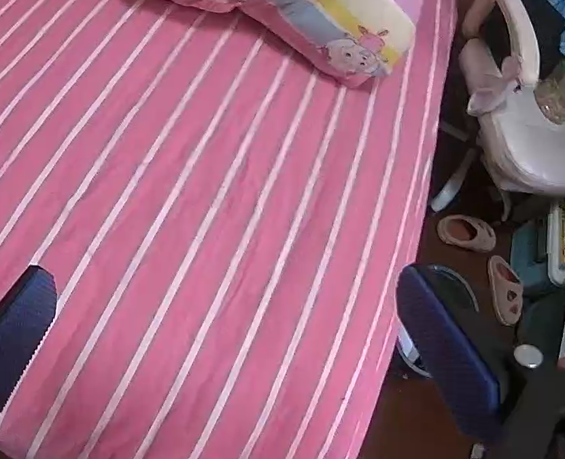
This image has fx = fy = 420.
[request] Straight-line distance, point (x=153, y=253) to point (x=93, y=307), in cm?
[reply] 12.3 centimetres
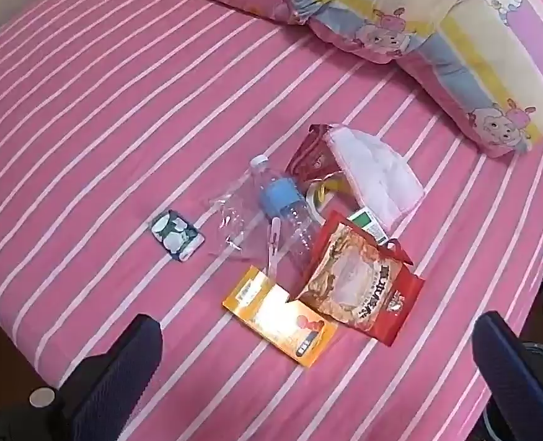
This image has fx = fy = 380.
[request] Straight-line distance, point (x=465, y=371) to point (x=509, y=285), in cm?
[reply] 17.8 centimetres
